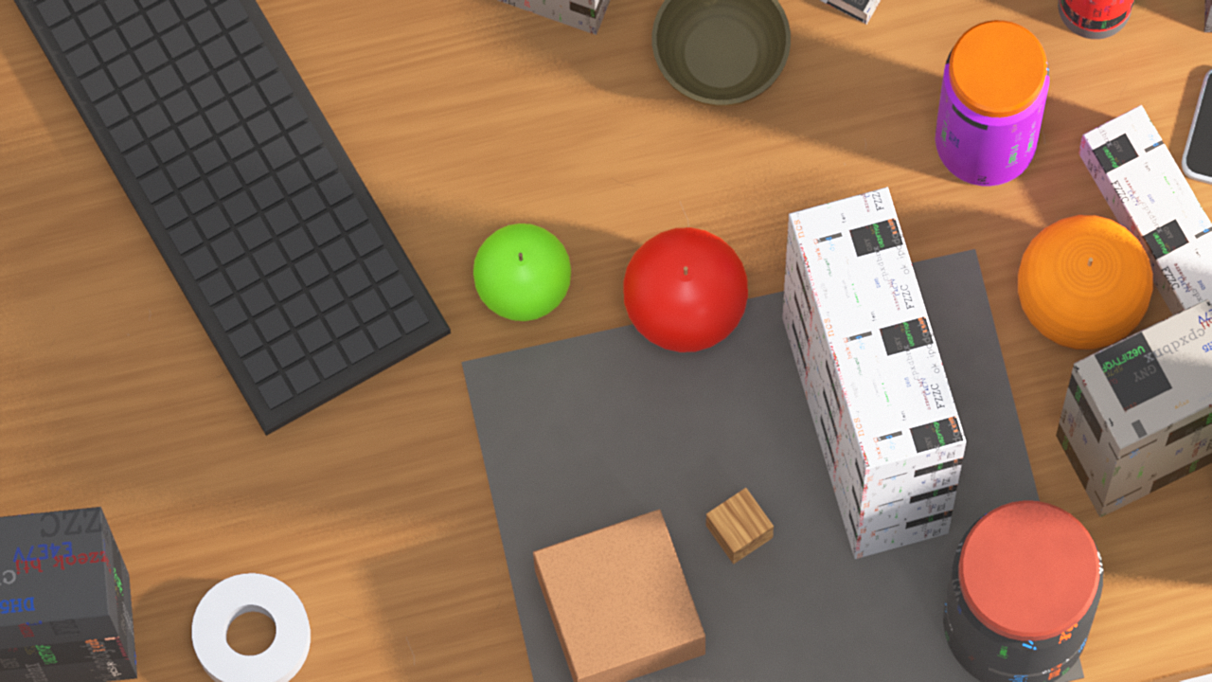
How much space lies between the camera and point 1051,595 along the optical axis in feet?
10.397

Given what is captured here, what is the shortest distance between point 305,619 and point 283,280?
0.703ft

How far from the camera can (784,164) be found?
3391 mm

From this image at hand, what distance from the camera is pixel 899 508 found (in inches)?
126.91

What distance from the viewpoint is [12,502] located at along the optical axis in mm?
3339

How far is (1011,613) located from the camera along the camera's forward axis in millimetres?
3166

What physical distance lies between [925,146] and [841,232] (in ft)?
0.849

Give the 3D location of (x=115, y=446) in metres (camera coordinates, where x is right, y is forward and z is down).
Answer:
(-0.300, 3.347, 0.065)

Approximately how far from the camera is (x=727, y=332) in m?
3.318

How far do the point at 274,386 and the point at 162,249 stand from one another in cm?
11.3

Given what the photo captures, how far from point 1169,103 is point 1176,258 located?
0.118 metres

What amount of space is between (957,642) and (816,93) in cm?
37.2

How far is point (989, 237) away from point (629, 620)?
0.342m

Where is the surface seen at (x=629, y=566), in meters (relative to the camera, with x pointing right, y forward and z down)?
(0.014, 3.268, 0.135)

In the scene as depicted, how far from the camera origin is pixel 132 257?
338.1 centimetres

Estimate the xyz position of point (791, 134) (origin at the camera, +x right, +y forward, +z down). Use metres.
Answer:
(0.115, 3.397, -0.128)

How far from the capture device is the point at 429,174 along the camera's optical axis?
3393mm

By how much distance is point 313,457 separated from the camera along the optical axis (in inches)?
131.65
